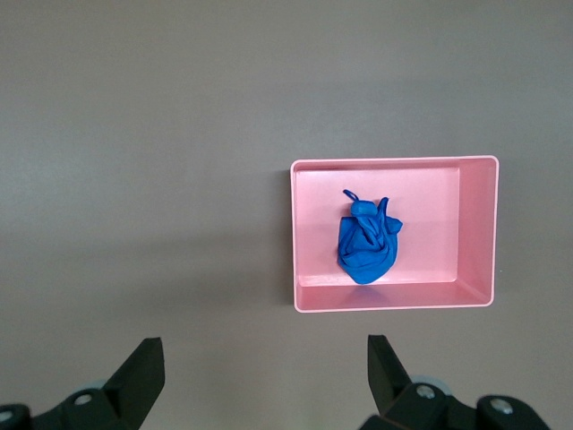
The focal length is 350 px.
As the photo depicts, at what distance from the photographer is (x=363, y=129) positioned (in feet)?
2.022

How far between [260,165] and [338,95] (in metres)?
0.186

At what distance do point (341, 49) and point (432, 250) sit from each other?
397 mm

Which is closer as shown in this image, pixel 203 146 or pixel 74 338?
pixel 203 146

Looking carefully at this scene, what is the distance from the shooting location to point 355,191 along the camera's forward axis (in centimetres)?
62.9

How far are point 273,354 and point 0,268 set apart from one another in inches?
21.12

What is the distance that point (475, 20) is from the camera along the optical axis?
0.596 meters

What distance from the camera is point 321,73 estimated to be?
0.605m

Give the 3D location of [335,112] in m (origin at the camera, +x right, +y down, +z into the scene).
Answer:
(0.083, -0.184, 0.613)

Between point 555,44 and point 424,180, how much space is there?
0.323m

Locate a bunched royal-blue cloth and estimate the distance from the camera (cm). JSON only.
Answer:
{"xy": [367, 244], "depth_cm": 59.5}

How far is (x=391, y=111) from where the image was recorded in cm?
61.3

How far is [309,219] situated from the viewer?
634 mm

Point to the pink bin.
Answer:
(395, 163)

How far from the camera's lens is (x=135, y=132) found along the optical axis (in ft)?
2.016

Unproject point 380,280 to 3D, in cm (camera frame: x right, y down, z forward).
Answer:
(17.3, 12.1, 64.8)

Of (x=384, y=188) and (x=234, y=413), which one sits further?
(x=234, y=413)

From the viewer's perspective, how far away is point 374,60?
60.3 cm
